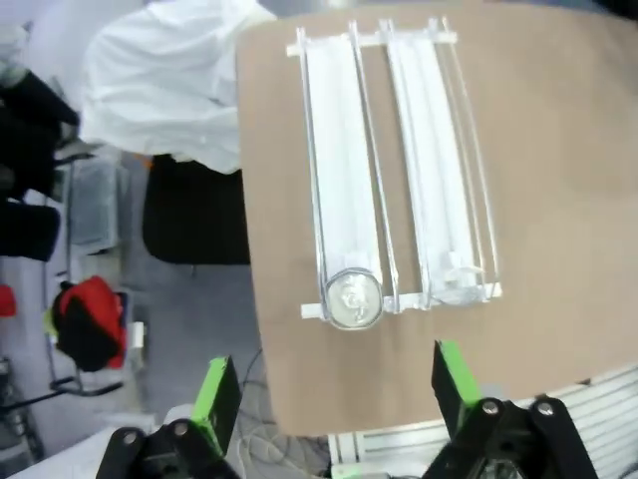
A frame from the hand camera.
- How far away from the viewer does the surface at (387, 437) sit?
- 55.3cm
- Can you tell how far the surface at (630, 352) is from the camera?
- 39.1cm
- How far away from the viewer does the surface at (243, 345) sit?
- 135.4cm
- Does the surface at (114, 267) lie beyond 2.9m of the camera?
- No
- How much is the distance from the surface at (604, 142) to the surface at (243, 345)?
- 130.8cm
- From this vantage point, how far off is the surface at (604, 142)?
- 41.2cm
